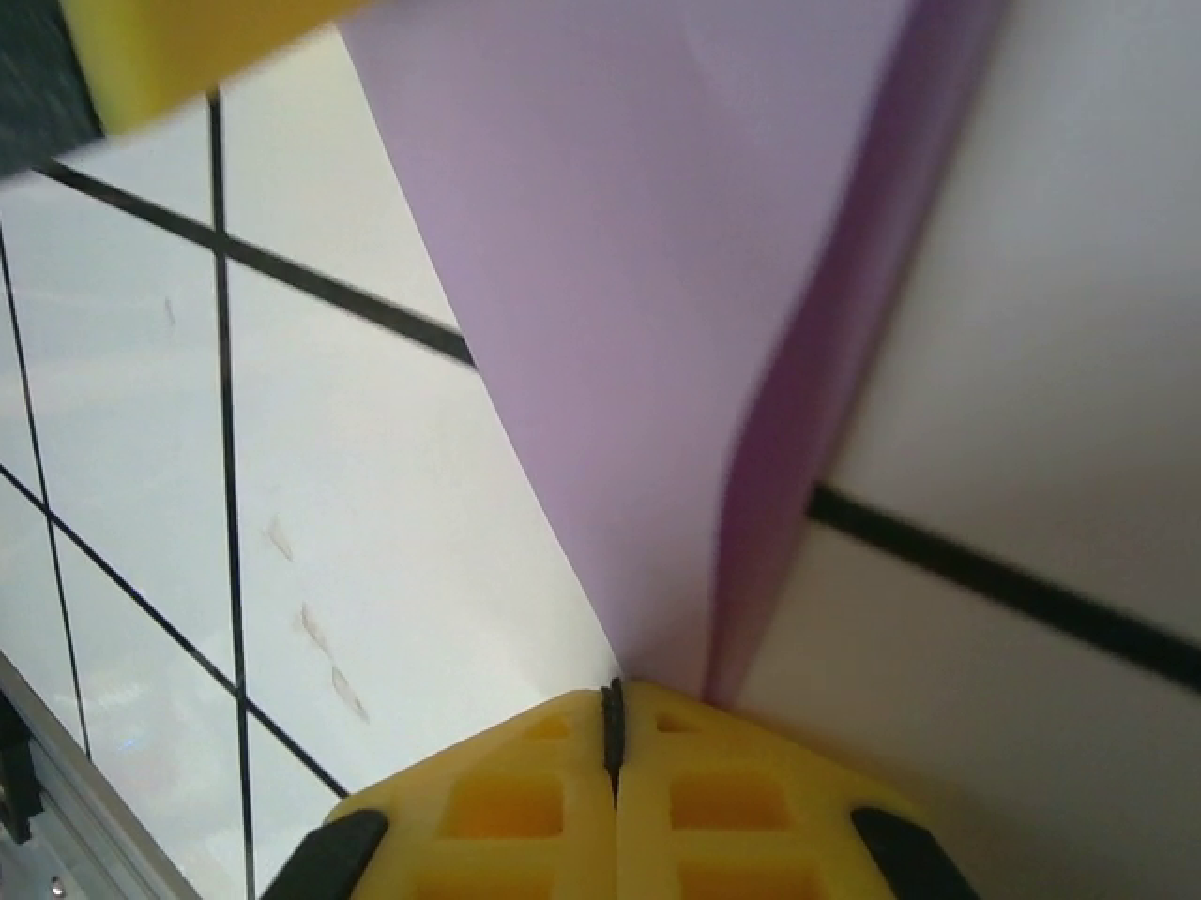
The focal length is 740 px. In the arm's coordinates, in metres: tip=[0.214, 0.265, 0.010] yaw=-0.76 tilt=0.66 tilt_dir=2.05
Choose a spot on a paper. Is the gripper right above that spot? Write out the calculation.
Paper: pixel (638, 282)
Where the gripper would land: (626, 722)
Error right in the image ~ 0.004 m
Error up in the image ~ 0.055 m
Image right, in the arm's axes = (cos(yaw), sin(yaw)) = (cos(-0.76), sin(-0.76)) = (0.725, -0.689)
Image up, in the arm's axes = (-sin(yaw), cos(yaw)) = (0.689, 0.725)
Move = error right * image right + error up * image up = 0.004 * (0.725, -0.689) + 0.055 * (0.689, 0.725) = (0.041, 0.037) m
Goal = tip + move = (0.214, 0.265) + (0.041, 0.037) = (0.255, 0.302) m
Distance to move = sqrt(0.041**2 + 0.037**2) = 0.055 m
Lined up (within 0.02 m)? 0.055 >= 0.02, so no
